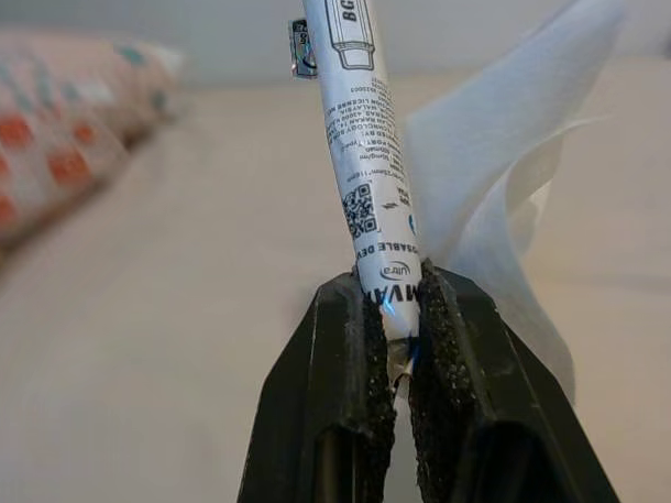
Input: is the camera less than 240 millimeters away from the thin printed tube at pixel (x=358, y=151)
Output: Yes
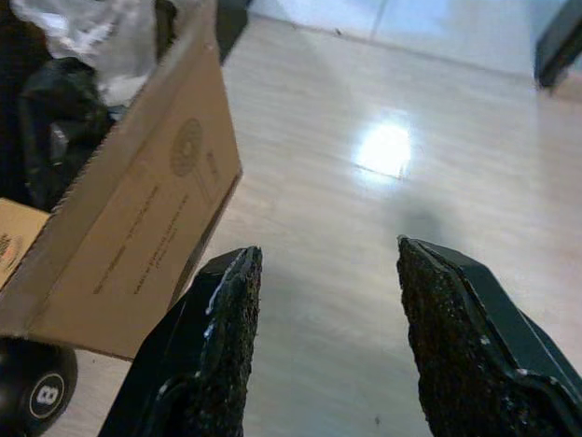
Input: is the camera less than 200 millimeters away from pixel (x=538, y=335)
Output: Yes
